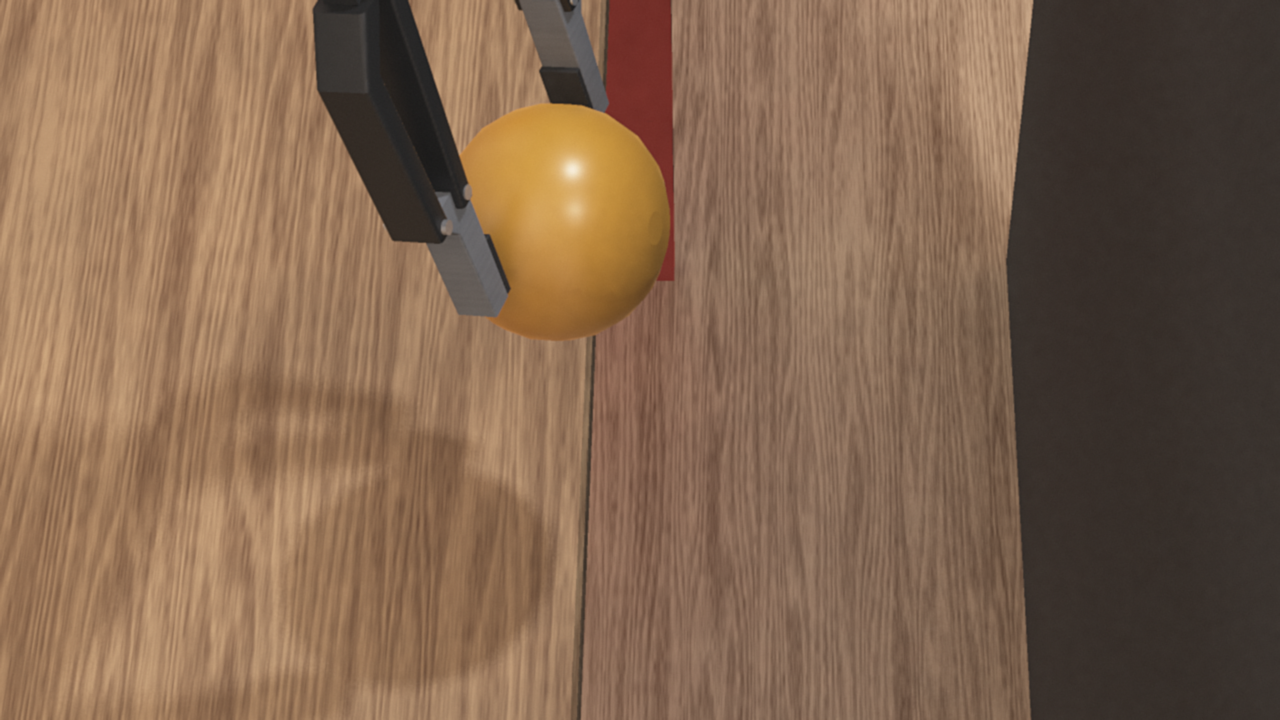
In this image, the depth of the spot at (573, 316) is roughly 105.3 cm.
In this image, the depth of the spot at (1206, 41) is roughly 133.6 cm.
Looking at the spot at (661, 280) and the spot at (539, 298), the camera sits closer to the spot at (539, 298).
